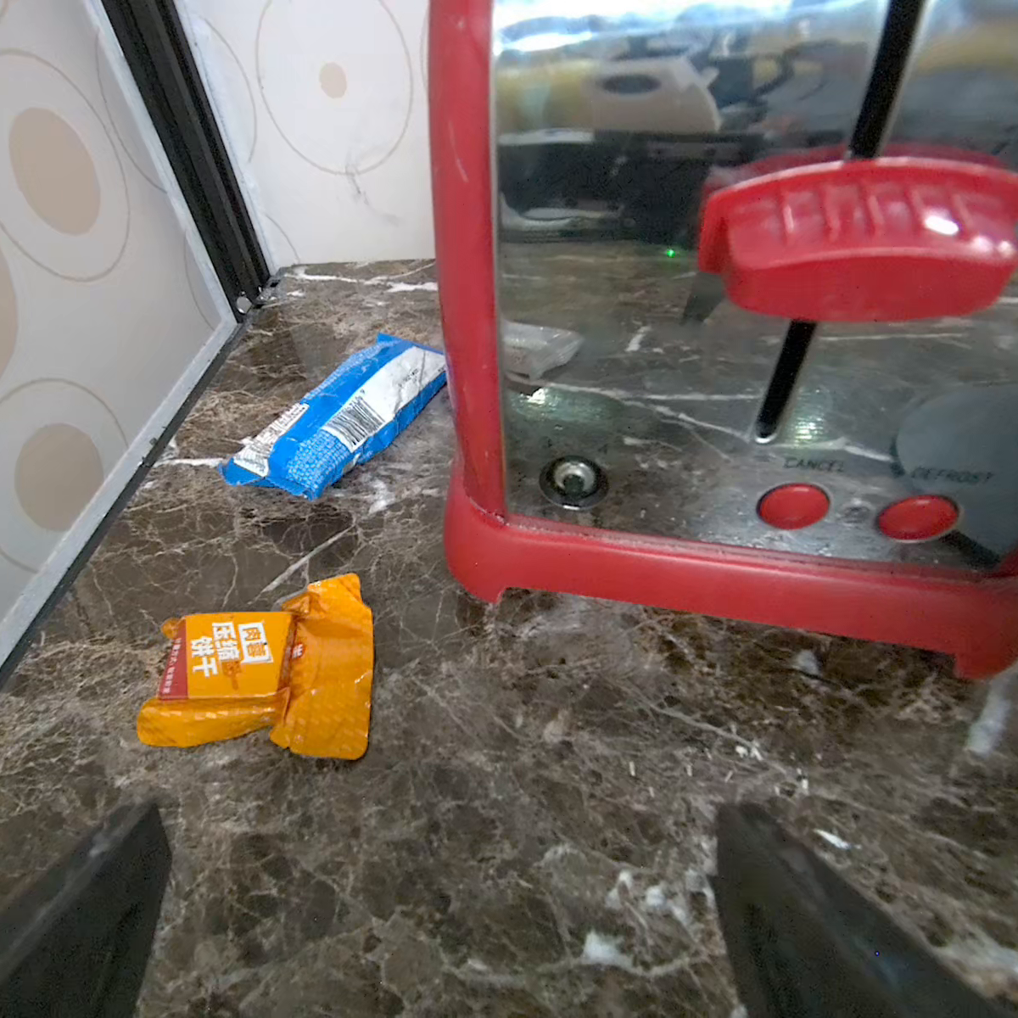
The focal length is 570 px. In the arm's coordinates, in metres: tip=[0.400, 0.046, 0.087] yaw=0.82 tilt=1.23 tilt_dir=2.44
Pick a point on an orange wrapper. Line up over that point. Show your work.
Orange wrapper: at (259, 669)
Where the gripper would land: (475, 925)
Gap right in the picture ≈ -0.068 m
Gap up in the picture ≈ 0.066 m
Picture right, in the arm's axes = (cos(yaw), sin(yaw)) = (cos(0.82), sin(0.82)) = (0.682, 0.731)
Picture up, in the arm's axes = (-sin(yaw), cos(yaw)) = (-0.731, 0.682)
Move = gap right · picture right + gap up · picture up = -0.068 · (0.682, 0.731) + 0.066 · (-0.731, 0.682) = (-0.095, -0.005) m
Goal = tip + move = (0.400, 0.046) + (-0.095, -0.005) = (0.305, 0.041) m
Distance to move = √((-0.095)² + (-0.005)²) = 0.095 m
Lined up already (within 0.02 m)? 0.095 ≥ 0.02, so no
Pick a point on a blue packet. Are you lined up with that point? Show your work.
Blue packet: at (349, 418)
Where the gripper would land: (475, 925)
Gap right in the picture ≈ -0.049 m
Gap up in the picture ≈ 0.184 m
Picture right, in the arm's axes = (cos(yaw), sin(yaw)) = (cos(0.82), sin(0.82)) = (0.682, 0.731)
Picture up, in the arm's axes = (-sin(yaw), cos(yaw)) = (-0.731, 0.682)
Move = gap right · picture right + gap up · picture up = -0.049 · (0.682, 0.731) + 0.184 · (-0.731, 0.682) = (-0.168, 0.090) m
Goal = tip + move = (0.400, 0.046) + (-0.168, 0.090) = (0.232, 0.136) m
Distance to move = √((-0.168)² + 0.090²) = 0.191 m
Lined up (within 0.02 m)? 0.191 ≥ 0.02, so no
